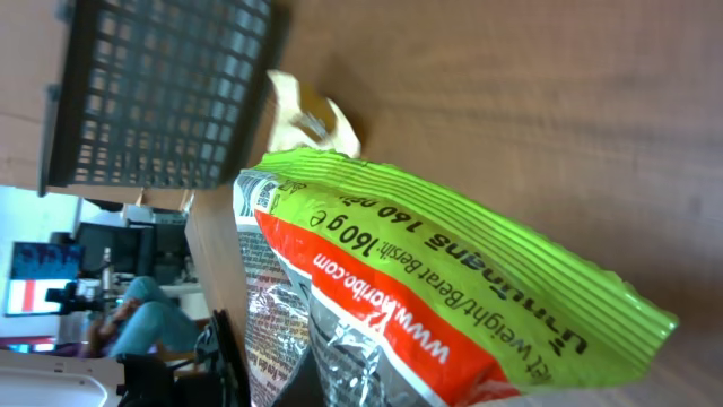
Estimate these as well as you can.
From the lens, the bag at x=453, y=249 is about 0.08 m away.
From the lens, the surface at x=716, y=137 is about 0.17 m away.
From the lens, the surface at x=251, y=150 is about 0.64 m away.
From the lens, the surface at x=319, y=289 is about 0.08 m away.
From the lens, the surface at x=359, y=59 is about 0.41 m away.
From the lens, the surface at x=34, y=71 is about 0.68 m away.
